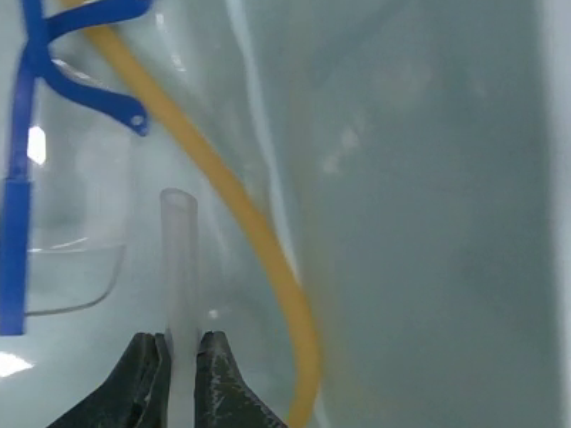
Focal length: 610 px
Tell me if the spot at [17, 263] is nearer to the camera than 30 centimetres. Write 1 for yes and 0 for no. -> 1
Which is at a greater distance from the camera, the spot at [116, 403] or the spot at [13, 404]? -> the spot at [13, 404]
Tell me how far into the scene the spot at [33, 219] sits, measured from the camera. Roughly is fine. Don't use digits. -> nineteen centimetres
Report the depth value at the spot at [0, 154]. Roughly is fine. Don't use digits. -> eighteen centimetres
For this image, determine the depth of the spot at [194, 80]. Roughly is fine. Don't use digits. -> twenty centimetres
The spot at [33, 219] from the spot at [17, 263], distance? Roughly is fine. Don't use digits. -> two centimetres
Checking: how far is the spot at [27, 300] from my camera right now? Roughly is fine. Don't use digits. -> nineteen centimetres
